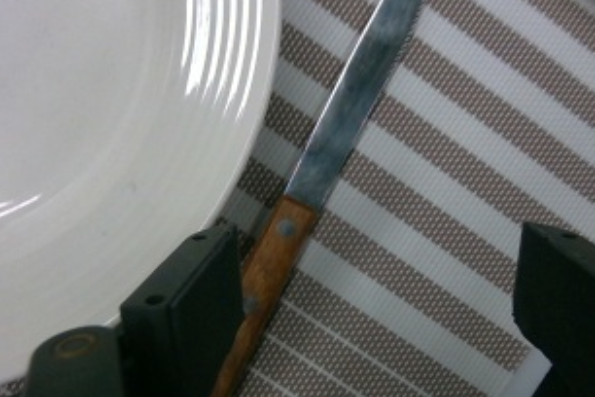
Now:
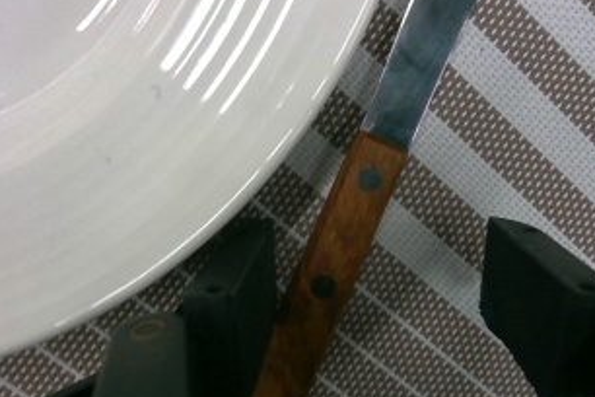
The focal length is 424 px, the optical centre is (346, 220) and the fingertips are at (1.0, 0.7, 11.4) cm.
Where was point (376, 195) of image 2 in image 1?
[290, 239]
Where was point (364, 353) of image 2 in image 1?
[306, 360]
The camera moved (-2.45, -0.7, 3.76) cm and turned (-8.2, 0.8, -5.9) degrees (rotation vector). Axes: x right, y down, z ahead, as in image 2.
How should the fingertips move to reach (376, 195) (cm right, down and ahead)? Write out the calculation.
In image 1: (290, 239)
Lens distortion: small
Without the rotation = (290, 239) rotated by (8.2, -0.8, 5.9) degrees = (285, 172)
Disparity in x = 285 - 376 = -91 px
Pixels from centre = 285 - 346 = -61 px
Depth = (focal length × move right - pixels from centre × move ahead) / disparity = (424 × (-2.45) - (-61) × 3.76) / (-91) = (-1038.8 - (-229.36)) / (-91) = -809.44 / (-91) = 8.9 cm
Right of the camera = (x - centre x) × depth / focal length = (376 - 346) × 8.9 / 424 = 0.6 cm
Down from the camera = (y - centre y) × depth / focal length = (195 - 220) × 8.9 / 424 = -0.5 cm
From the fingertips = (right, down, depth) - fingertips = (0.6, -0.5, 8.9) - (1.0, 0.7, 11.4) = (-0.4, -1.2, -2.5) cm
If I closed now, would that point be between the fingertips? no
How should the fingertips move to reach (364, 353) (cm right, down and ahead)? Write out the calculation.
In image 1: (306, 360)
Lens distortion: small
Without the rotation = (306, 360) rotated by (8.2, -0.8, 5.9) degrees = (291, 291)
Disparity in x = 291 - 364 = -73 px
Pixels from centre = 291 - 346 = -55 px
Depth = (focal length × move right - pixels from centre × move ahead) / disparity = (424 × (-2.45) - (-55) × 3.76) / (-73) = (-1038.8 - (-206.8)) / (-73) = -832 / (-73) = 11.4 cm
Right of the camera = (x - centre x) × depth / focal length = (364 - 346) × 11.4 / 424 = 0.5 cm
Down from the camera = (y - centre y) × depth / focal length = (353 - 220) × 11.4 / 424 = 3.6 cm
From the fingertips = (right, down, depth) - fingertips = (0.5, 3.6, 11.4) - (1.0, 0.7, 11.4) = (-0.5, 2.9, 0.0) cm
If I closed now, would that point be between the fingertips? no
